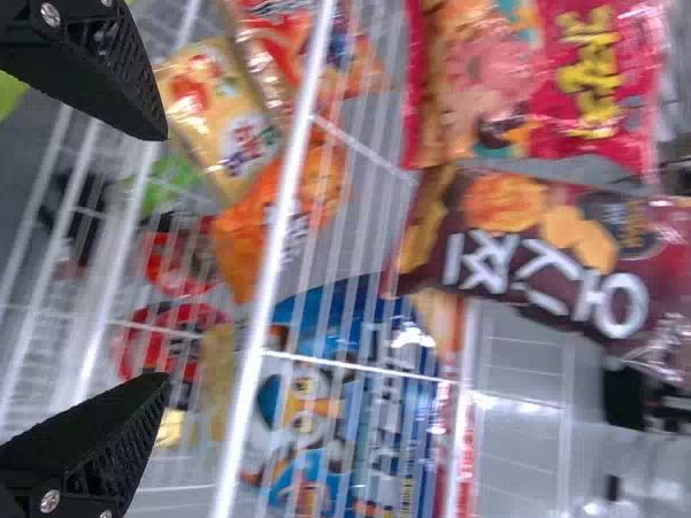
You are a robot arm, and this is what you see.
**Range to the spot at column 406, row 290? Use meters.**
The depth is 0.376 meters.

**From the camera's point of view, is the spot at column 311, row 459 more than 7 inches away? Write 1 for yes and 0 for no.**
1

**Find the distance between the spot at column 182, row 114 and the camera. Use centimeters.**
It's about 48.7 centimeters away.

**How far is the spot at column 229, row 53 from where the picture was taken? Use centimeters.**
The depth is 51.5 centimeters.

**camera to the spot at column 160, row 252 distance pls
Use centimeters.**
Depth: 65.6 centimeters.

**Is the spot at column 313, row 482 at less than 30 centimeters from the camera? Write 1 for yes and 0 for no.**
0

